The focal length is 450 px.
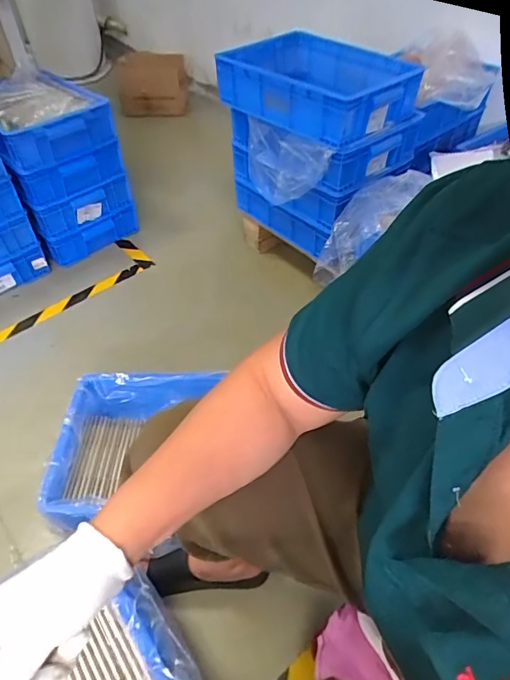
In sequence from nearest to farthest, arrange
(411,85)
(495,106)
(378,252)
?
(378,252)
(411,85)
(495,106)

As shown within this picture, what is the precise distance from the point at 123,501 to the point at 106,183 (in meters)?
1.20

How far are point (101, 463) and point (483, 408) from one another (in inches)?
32.68

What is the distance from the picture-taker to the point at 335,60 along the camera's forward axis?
3.516ft

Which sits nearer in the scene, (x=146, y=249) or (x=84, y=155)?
(x=84, y=155)

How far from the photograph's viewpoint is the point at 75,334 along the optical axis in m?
1.25

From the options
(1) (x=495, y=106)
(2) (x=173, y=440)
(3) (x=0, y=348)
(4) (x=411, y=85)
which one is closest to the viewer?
(2) (x=173, y=440)

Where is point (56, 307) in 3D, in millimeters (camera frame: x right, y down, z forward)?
(-546, -90, 1231)

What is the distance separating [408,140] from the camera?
1105 millimetres

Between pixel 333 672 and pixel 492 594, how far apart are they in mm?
456

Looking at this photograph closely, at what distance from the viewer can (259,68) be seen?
101.9 centimetres

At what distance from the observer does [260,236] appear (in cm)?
137.8

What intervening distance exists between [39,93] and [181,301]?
0.68m

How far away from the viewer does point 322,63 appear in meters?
1.07

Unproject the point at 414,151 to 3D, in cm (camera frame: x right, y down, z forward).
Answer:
(41.7, -49.2, 116.8)

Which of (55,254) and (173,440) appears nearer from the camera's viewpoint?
(173,440)

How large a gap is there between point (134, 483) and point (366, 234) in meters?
0.73

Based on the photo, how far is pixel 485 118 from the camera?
51.12 inches

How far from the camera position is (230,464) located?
397 mm

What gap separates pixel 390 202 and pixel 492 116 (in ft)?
2.13

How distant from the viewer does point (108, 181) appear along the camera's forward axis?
1.33 m

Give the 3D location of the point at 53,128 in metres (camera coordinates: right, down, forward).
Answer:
(-0.515, -0.539, 1.144)

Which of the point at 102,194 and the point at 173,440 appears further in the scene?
the point at 102,194
